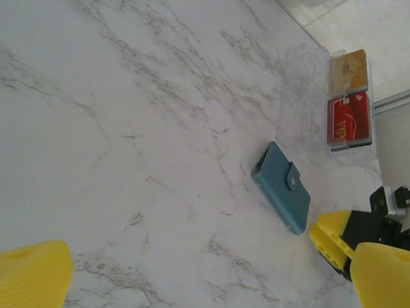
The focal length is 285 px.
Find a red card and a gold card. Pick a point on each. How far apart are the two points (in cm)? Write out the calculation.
Red card: at (348, 119), depth: about 40.6 cm
Gold card: at (348, 71), depth: about 45.7 cm
Offset across the image: about 9.0 cm
Depth offset = 45.7 - 40.6 = 5.1 cm
Total distance = sqrt(offset across the image^2 + depth offset^2) = sqrt(9.0^2 + 5.1^2) = 10.3 cm
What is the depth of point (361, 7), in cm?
52.1
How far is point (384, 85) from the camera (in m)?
0.74
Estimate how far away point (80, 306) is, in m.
0.19
